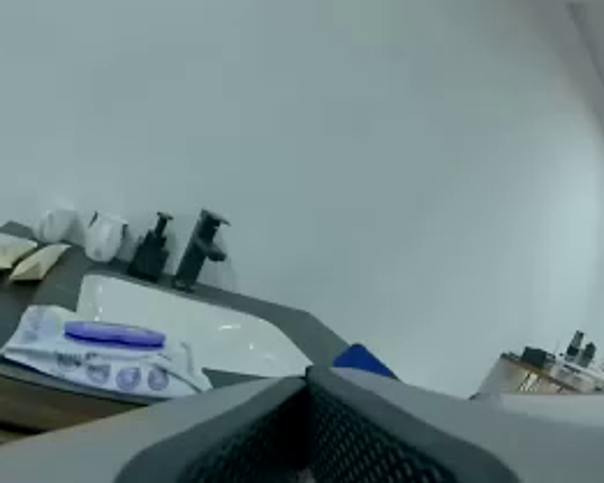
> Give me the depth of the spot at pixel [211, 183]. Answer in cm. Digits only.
79.7
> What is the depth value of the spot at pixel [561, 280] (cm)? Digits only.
208.6
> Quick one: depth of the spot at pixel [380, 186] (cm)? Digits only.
106.2
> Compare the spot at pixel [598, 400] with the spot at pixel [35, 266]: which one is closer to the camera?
spot at pixel [598, 400]
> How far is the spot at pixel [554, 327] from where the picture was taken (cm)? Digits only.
222.3
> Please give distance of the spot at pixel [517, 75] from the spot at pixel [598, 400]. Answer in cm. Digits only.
170.1
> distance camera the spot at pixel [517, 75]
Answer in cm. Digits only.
133.0
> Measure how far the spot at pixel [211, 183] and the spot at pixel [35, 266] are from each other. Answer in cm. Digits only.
44.4
